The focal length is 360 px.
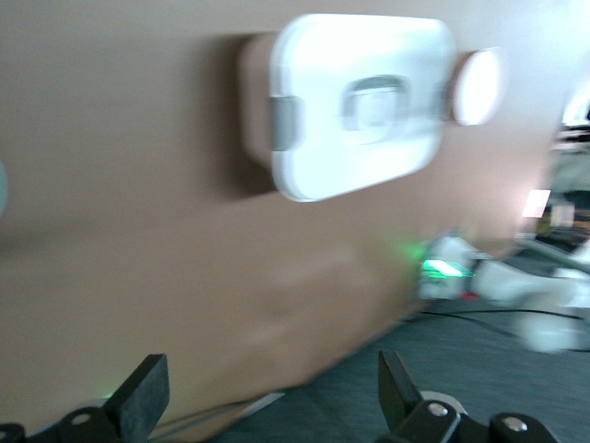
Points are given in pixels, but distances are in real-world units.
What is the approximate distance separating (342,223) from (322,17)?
1.556 ft

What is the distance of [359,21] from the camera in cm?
45.6

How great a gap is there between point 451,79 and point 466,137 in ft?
0.651

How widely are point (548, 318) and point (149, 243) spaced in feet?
2.765

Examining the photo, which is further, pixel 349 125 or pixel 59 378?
pixel 59 378

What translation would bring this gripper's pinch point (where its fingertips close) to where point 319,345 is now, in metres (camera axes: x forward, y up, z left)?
(0.796, -0.261, -0.068)

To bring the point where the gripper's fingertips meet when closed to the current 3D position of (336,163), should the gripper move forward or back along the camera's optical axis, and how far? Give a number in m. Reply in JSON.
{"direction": "forward", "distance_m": 0.360}

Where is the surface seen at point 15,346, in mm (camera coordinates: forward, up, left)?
(498, -170, 398)

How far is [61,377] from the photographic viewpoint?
556 millimetres

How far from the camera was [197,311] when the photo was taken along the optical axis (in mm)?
669

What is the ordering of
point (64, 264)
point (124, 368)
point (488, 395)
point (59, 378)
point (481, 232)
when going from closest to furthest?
point (64, 264) → point (59, 378) → point (124, 368) → point (488, 395) → point (481, 232)

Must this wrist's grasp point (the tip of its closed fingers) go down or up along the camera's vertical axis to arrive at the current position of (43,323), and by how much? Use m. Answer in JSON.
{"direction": "down", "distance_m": 0.079}

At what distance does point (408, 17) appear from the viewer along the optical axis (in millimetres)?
701

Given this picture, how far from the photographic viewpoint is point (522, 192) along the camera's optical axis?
1.402 m

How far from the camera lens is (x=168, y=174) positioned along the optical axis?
0.536m

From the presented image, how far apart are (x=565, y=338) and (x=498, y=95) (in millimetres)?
665

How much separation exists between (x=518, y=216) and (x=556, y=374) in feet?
2.221

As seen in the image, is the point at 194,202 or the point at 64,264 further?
the point at 194,202

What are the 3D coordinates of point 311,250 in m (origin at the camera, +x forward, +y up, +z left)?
(0.793, -0.055, -0.029)

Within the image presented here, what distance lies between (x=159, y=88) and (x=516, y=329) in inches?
35.03

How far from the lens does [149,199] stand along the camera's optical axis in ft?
1.752

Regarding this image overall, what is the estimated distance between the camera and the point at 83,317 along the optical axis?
54.1cm

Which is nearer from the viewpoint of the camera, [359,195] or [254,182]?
[254,182]

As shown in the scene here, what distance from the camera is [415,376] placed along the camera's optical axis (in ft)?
3.299

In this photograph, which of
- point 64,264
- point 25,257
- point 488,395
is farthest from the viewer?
point 488,395

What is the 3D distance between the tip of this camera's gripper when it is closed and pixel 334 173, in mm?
394

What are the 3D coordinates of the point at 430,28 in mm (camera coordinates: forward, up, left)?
(530, 295, -198)
